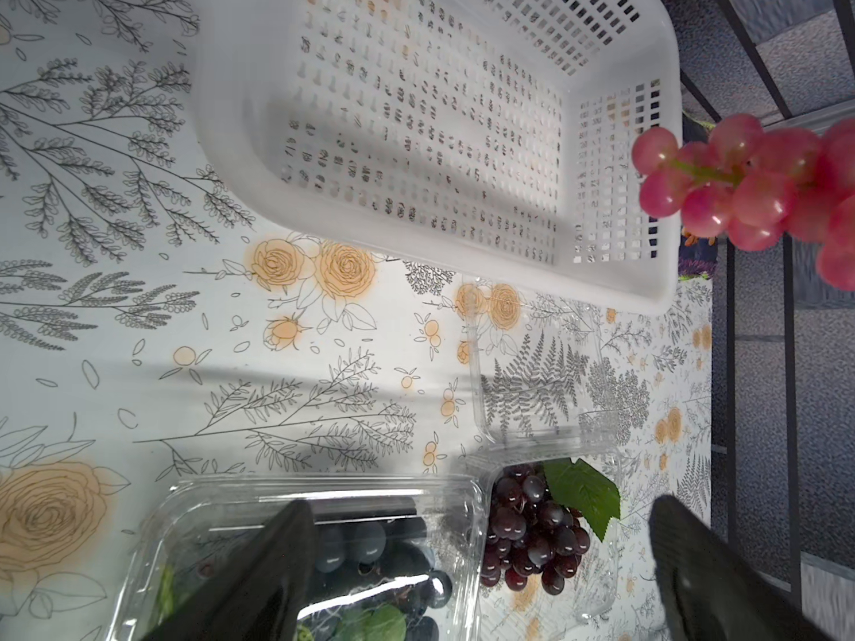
If the leaf were pushed directly away from the centre of the photo, which way would it move in the image, right or left?
a. left
b. right
b. right
From the camera's view, which way should the gripper move to reach the leaf: left or right?
a. left
b. right
b. right
If the rule is 'grab the red grapes at (852, 221) unless it is farther from the camera than the leaf', should the red grapes at (852, 221) be grabbed?
a. yes
b. no
a. yes
For a loop over y counting up from 0 in top-left-origin pixel coordinates, which is reached first, the leaf or the red grapes at (852, 221)?
a. the leaf
b. the red grapes
b. the red grapes
Would a sideways shift to the camera's left take the gripper toward or away from the red grapes at (852, 221)?
a. toward
b. away from
b. away from
For someone standing behind the camera and looking the same way, is the red grapes at (852, 221) to their right or left?
a. left
b. right
b. right
